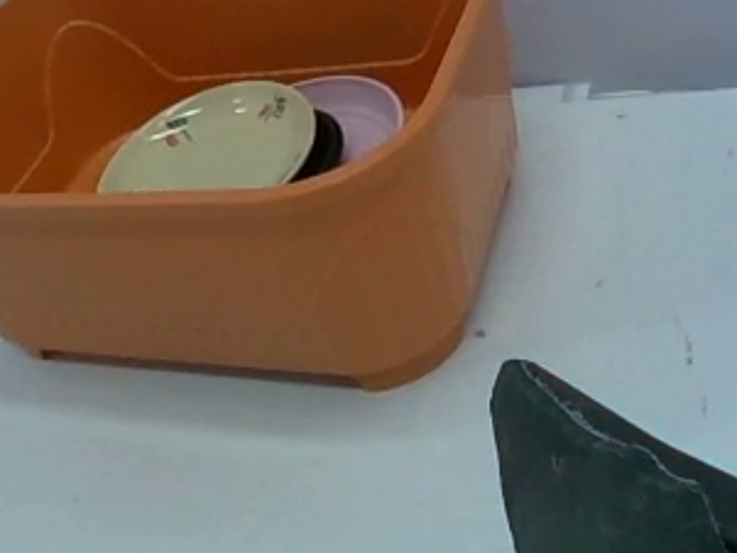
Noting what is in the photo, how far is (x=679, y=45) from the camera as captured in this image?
0.68 metres

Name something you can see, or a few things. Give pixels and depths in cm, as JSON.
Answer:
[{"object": "dark plate", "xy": [326, 135], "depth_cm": 58.0}]

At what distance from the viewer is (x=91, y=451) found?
1.866 feet

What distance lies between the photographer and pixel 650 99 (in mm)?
672

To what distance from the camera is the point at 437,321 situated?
51.8cm

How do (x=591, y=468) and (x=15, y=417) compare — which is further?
(x=15, y=417)

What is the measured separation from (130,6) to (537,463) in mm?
650

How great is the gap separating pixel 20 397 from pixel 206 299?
194 mm

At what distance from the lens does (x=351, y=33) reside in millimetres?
665

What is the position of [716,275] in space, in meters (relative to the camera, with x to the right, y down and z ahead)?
(0.189, -0.001, 0.544)

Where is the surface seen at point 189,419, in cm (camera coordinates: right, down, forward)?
(-10.7, 8.6, 56.7)

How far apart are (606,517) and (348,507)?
40.2 cm

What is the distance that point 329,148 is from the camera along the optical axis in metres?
0.57

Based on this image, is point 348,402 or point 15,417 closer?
point 348,402

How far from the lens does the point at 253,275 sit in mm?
479

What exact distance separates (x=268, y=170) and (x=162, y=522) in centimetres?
21.6

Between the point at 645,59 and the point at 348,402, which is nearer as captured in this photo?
the point at 348,402

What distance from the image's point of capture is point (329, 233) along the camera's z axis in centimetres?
44.3
